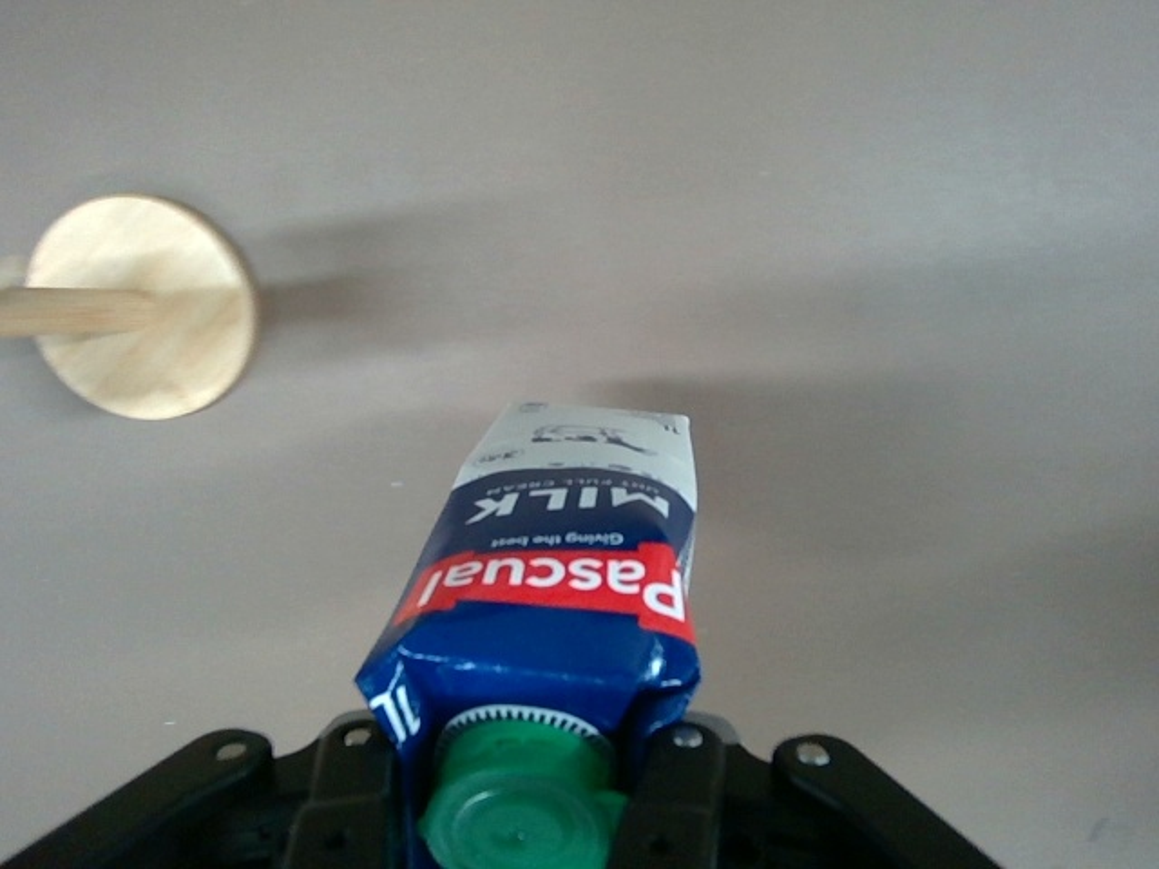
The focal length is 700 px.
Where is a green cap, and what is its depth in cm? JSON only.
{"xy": [520, 801], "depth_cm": 11.0}
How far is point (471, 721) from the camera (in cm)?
11.9
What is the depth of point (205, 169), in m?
0.39
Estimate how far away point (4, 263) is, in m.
0.40
